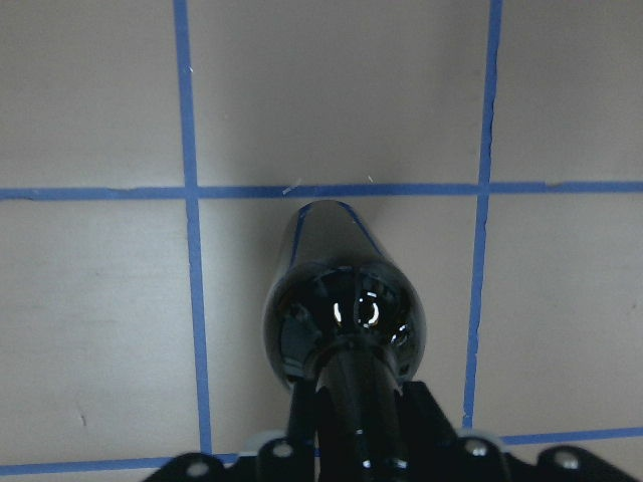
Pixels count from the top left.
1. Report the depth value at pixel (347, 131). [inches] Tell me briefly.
Pixel (347, 131) sits 14.8 in from the camera.
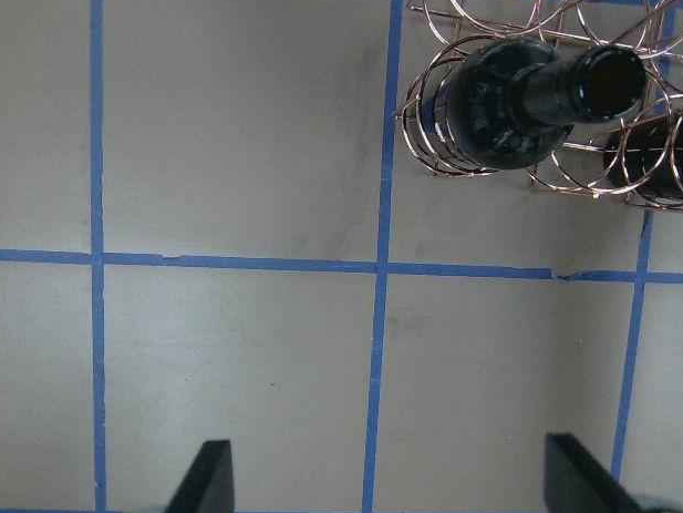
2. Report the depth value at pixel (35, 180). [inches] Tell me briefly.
Pixel (35, 180) sits 16.8 in from the camera.
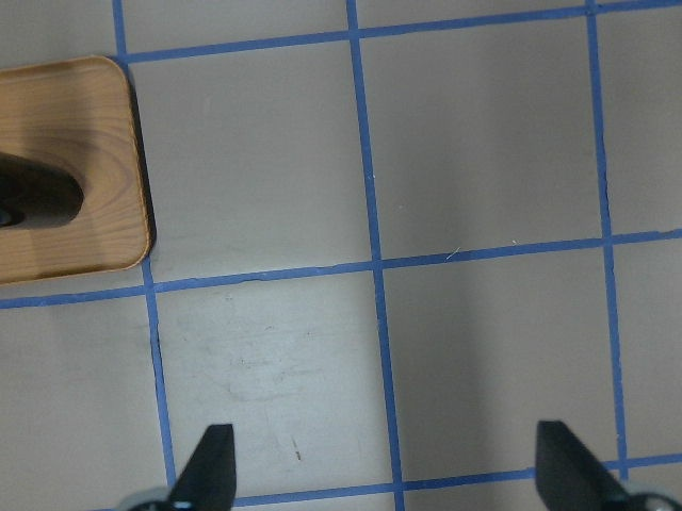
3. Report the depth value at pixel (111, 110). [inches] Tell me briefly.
Pixel (111, 110) sits 20.1 in from the camera.
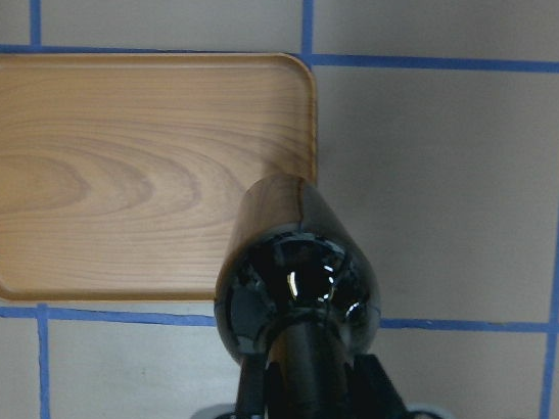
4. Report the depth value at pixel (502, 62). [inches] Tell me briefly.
Pixel (502, 62) sits 16.8 in from the camera.
